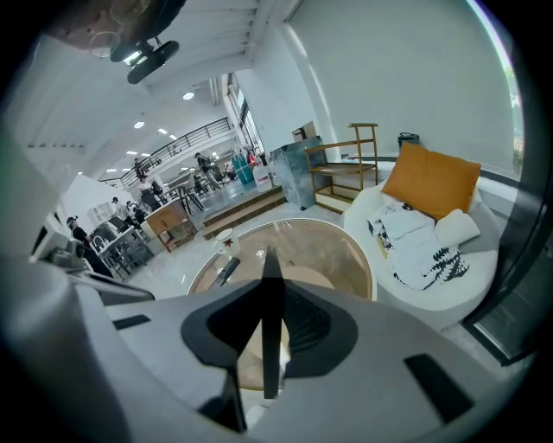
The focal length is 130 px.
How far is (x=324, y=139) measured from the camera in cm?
140.5

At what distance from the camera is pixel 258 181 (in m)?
2.288

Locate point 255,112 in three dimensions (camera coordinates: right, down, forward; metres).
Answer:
(-0.498, -2.618, 2.729)

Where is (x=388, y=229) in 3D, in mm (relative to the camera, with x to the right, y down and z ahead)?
(646, 68, 608)

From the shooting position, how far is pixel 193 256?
158.7 centimetres

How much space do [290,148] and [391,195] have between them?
1.064m

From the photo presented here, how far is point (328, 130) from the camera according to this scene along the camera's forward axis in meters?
1.381

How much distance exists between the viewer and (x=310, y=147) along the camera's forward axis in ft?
4.491

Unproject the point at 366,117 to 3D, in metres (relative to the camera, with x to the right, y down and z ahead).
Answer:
(0.899, -0.988, 0.935)

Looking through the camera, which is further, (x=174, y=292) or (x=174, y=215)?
(x=174, y=215)

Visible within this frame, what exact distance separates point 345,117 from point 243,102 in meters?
4.257

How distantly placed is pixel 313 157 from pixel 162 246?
3.216 m

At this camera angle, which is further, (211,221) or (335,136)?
(211,221)

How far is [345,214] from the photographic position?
0.784m

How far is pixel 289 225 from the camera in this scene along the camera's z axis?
608 mm

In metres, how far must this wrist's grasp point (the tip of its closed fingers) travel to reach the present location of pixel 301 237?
0.505

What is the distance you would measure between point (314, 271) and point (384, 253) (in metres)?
0.391

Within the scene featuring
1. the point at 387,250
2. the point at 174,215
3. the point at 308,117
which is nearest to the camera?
the point at 387,250

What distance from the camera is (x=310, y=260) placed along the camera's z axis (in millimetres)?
611

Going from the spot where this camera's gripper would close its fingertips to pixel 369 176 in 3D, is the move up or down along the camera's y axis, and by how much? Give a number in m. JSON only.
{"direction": "up", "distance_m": 0.451}

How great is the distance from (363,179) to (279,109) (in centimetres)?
178.5

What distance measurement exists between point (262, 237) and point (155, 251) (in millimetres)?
3031

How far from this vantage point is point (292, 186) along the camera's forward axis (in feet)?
5.197

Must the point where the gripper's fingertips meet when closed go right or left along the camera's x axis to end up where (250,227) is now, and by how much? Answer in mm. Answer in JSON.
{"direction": "left", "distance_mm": 339}

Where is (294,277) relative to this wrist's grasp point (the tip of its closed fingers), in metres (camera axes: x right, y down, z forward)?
(0.102, 0.246, 0.513)

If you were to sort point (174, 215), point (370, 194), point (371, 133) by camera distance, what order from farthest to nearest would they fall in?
point (174, 215)
point (371, 133)
point (370, 194)

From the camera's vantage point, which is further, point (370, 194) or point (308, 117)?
point (308, 117)
